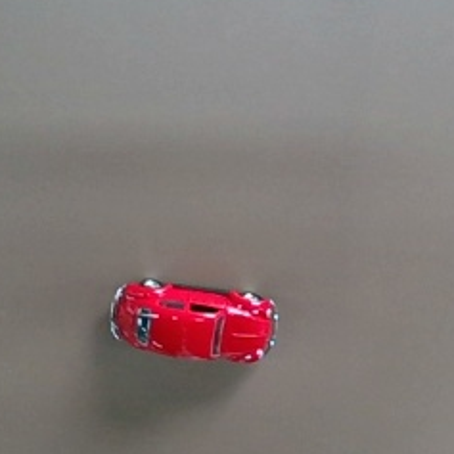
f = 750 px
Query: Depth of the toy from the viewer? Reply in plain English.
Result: Its depth is about 46.5 cm.
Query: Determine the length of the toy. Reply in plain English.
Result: It's about 10.7 cm long.
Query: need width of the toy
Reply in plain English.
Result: About 4.7 cm.
